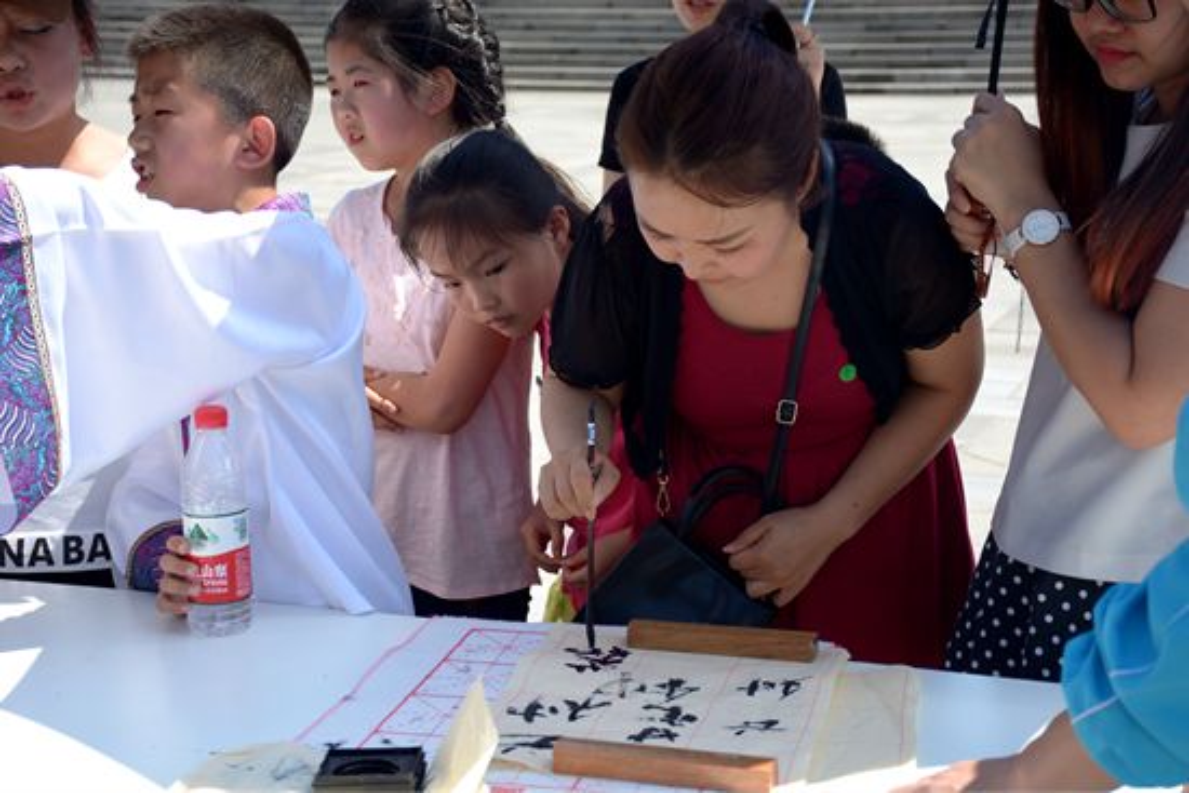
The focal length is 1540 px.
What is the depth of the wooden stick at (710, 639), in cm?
166.8
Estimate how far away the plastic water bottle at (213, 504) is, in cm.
174.8
